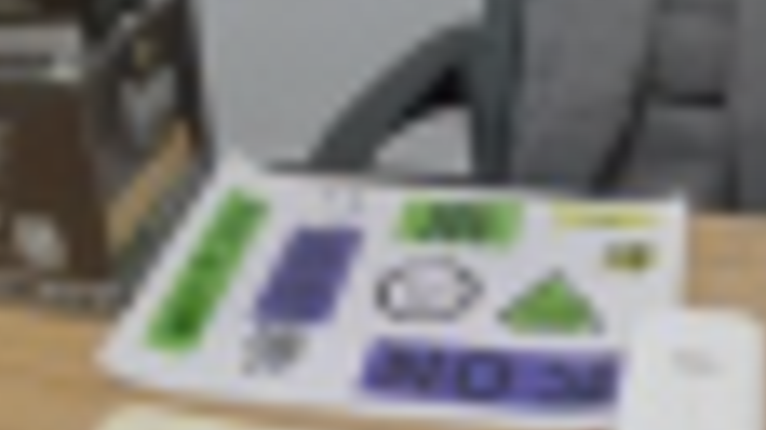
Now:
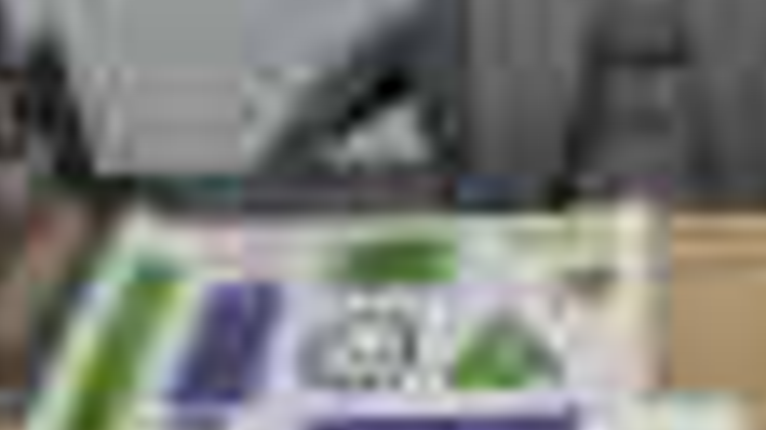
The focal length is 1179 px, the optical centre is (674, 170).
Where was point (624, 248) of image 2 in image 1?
[663, 234]
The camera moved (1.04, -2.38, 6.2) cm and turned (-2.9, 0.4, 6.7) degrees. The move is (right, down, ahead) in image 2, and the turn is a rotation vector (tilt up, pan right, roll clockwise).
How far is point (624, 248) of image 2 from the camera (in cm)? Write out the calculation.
Same point in image 1: (663, 234)
Lens distortion: small
Without the rotation = (663, 234) rotated by (2.9, -0.4, -6.7) degrees = (659, 176)
Disparity in y = 176 − 248 = -72 px
Pixels from centre = 176 − 170 = 6 px
Depth = (focal length × move down − pixels from centre × move ahead) / disparity = (1179 × (-2.38) − 6 × 6.2) / (-72) = (-2806.02 − 37.2) / (-72) = -2843.22 / (-72) = 39.5 cm
